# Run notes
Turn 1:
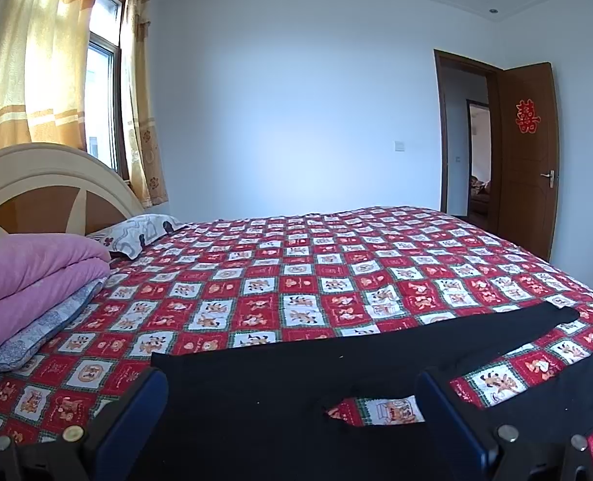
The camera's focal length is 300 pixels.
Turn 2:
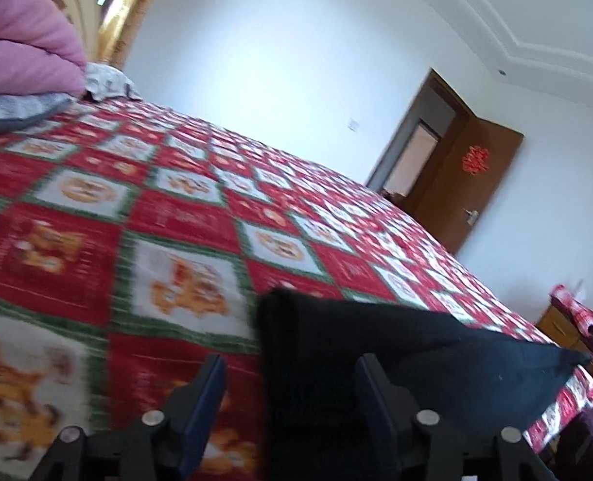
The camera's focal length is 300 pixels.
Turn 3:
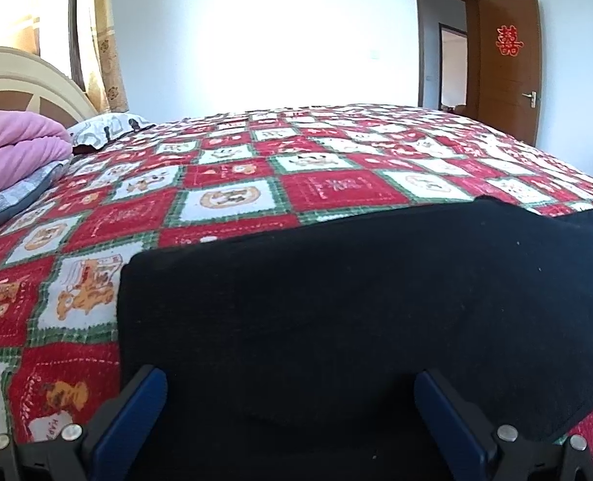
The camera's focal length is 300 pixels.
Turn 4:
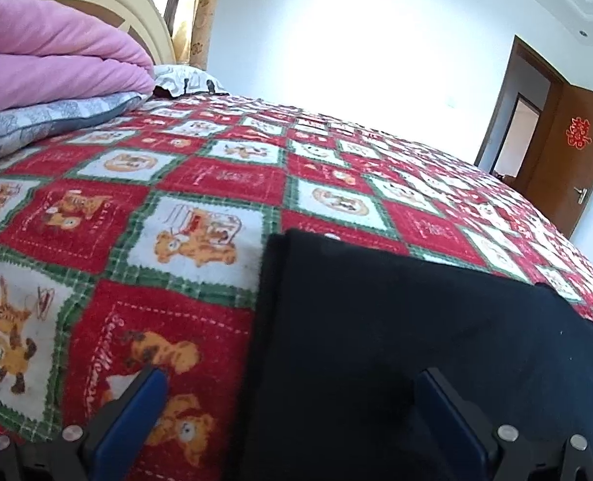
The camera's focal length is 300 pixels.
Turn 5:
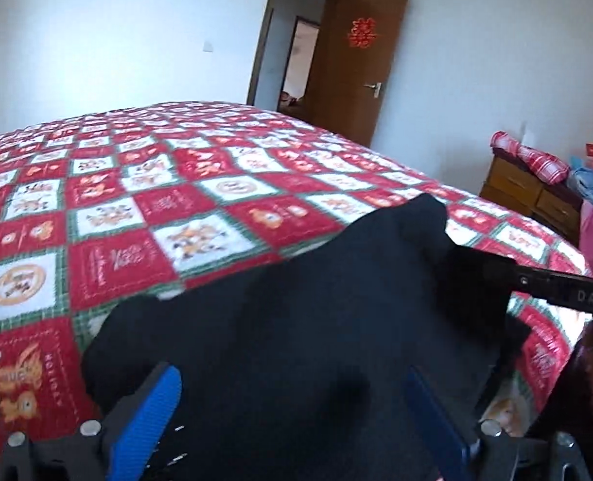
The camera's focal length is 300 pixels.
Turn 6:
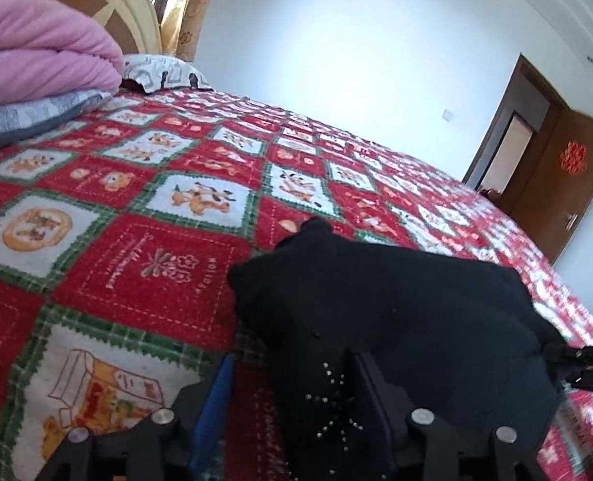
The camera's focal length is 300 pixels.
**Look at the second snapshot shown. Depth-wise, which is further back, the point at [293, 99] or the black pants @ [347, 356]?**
point at [293, 99]

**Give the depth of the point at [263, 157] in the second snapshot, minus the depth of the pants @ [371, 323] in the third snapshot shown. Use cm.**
78

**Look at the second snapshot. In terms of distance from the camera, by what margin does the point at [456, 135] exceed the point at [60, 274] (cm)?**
280

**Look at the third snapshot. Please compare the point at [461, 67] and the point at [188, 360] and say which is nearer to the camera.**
point at [188, 360]

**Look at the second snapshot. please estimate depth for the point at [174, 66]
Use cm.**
181

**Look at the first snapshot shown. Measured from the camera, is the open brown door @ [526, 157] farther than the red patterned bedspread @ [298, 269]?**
Yes.

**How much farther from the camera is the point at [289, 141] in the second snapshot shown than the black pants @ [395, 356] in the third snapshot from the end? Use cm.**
234

